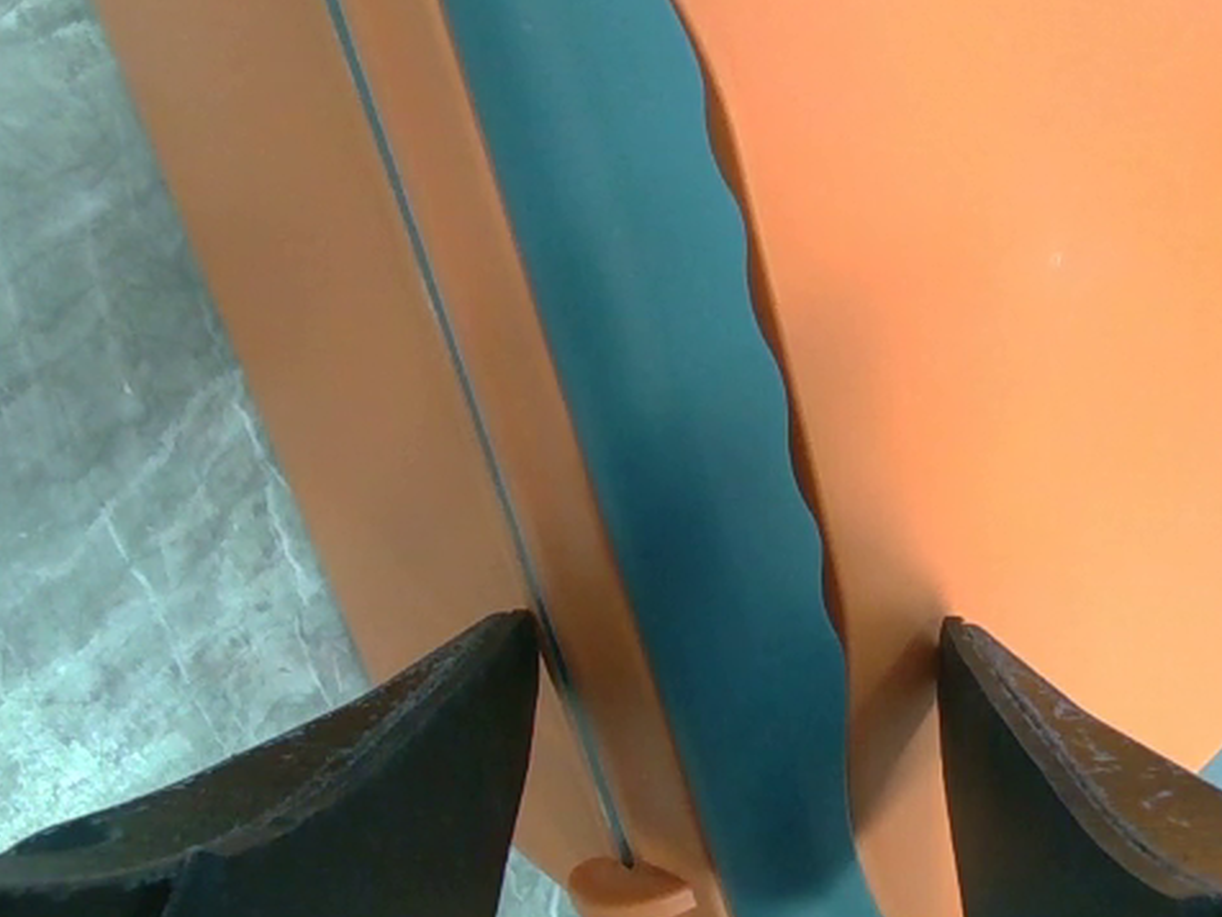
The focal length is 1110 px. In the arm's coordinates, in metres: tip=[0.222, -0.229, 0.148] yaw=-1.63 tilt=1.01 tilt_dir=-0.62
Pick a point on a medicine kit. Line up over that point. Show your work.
Medicine kit: at (1033, 273)
Going straight down, the gripper lands at: (734, 640)
Error right in the picture ≈ 0.036 m
Error up in the picture ≈ 0.050 m
Picture right, in the arm's axes = (cos(yaw), sin(yaw)) = (cos(-1.63), sin(-1.63)) = (-0.059, -0.998)
Picture up, in the arm's axes = (-sin(yaw), cos(yaw)) = (0.998, -0.059)
Move = error right × picture right + error up × picture up = 0.036 × (-0.059, -0.998) + 0.050 × (0.998, -0.059) = (0.048, -0.039) m
Goal = tip + move = (0.222, -0.229) + (0.048, -0.039) = (0.270, -0.268) m
Length of the move = √(0.048² + (-0.039)²) = 0.062 m
Lined up already (within 0.02 m)? 0.062 ≥ 0.02, so no
